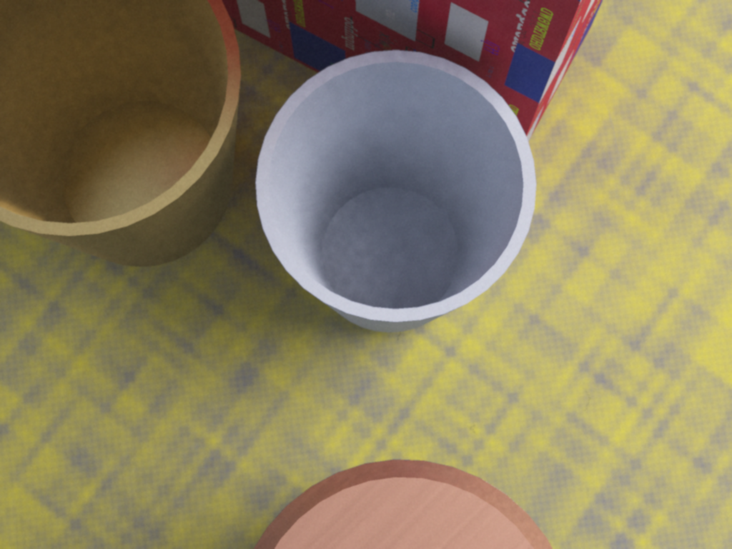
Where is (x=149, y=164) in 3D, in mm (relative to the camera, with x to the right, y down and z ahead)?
(-67, -34, 405)

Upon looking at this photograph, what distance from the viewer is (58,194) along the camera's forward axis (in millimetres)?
398

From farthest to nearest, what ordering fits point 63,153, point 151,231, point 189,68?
point 63,153 > point 189,68 > point 151,231

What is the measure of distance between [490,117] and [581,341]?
9.9 cm

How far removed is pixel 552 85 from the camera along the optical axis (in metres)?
0.360

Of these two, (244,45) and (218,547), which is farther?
(244,45)

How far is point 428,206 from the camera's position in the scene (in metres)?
0.403

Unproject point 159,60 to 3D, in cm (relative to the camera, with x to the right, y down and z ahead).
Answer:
(-6.0, -6.2, 38.0)

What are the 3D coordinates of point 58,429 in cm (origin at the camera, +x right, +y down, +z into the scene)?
(-9.2, 4.7, 39.4)

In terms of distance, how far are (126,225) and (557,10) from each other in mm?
110

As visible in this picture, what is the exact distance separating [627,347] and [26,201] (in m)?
0.182

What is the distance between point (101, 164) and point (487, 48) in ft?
0.459

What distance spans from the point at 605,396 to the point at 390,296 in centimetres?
7.2

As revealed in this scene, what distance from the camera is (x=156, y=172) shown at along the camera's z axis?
0.405 metres

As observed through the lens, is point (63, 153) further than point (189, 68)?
Yes

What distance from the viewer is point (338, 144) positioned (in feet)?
1.183

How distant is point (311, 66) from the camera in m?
0.412

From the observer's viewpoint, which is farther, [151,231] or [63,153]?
[63,153]

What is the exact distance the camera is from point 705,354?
0.398 m

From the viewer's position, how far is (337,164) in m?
0.373

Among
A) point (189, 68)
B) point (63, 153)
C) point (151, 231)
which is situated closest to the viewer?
point (151, 231)

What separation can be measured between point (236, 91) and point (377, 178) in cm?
9.1

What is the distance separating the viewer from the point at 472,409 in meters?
0.395
